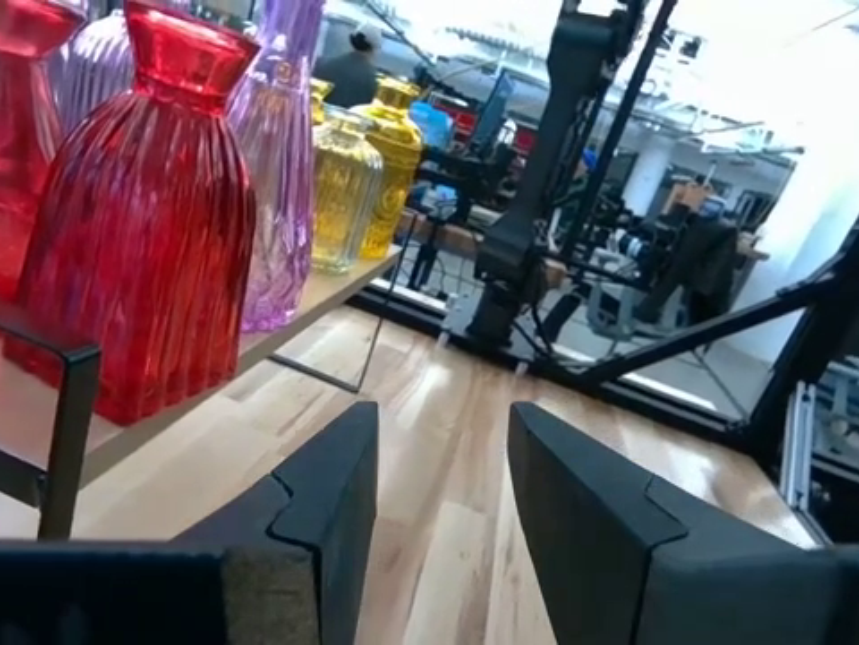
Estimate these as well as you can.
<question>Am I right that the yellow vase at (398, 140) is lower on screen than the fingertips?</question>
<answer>No.</answer>
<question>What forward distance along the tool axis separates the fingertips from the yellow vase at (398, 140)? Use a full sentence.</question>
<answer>Depth-wise, along the approach, the yellow vase at (398, 140) lies in front of the fingers by 32.7 cm.</answer>
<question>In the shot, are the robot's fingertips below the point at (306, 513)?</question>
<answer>No.</answer>
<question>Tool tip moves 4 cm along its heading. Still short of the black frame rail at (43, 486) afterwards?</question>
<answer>no</answer>
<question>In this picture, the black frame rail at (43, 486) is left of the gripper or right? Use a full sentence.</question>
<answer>Measured against the claw, the black frame rail at (43, 486) lies left.</answer>
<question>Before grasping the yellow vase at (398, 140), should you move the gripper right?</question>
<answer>no</answer>
